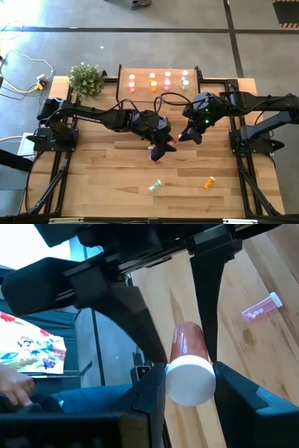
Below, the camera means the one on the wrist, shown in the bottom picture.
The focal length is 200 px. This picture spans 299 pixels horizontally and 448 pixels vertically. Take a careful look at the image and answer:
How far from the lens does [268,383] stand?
1.038ft

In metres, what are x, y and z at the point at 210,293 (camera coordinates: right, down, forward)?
(0.035, -0.024, 0.111)

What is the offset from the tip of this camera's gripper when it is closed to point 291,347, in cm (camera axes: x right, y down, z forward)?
(20.5, 0.1, 19.1)

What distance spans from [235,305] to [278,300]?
7.9 centimetres

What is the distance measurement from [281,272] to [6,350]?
1.980 m

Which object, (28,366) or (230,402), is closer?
(230,402)

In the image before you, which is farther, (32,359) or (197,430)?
(32,359)

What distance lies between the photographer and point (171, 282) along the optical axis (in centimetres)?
50.7

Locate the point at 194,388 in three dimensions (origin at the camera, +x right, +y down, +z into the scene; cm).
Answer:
(2.2, 2.6, 9.6)

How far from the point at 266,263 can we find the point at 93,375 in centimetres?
198.2

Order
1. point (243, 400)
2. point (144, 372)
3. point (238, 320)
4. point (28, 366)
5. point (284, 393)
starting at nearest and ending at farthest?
point (243, 400)
point (284, 393)
point (238, 320)
point (144, 372)
point (28, 366)

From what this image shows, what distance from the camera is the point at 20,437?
38 mm

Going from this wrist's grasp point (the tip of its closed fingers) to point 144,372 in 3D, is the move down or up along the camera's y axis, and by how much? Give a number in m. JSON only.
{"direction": "down", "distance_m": 0.071}

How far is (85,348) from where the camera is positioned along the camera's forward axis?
7.405 ft

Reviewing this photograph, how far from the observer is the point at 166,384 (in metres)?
0.097

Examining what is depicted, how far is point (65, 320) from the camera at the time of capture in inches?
96.08

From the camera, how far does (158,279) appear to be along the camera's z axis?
54.6cm

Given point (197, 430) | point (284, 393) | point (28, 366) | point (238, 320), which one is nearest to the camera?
point (284, 393)

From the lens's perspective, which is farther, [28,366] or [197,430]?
[28,366]

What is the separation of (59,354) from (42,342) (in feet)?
0.597

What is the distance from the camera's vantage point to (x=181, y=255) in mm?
496

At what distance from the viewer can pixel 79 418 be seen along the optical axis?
36mm

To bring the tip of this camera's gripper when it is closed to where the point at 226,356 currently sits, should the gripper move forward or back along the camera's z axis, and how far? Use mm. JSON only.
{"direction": "forward", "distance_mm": 269}

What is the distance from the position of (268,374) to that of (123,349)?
1.581 m

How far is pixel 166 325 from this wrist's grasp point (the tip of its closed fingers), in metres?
0.396

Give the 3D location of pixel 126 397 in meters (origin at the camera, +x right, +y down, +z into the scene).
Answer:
(-0.007, 0.021, 0.069)

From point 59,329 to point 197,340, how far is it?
239.7cm
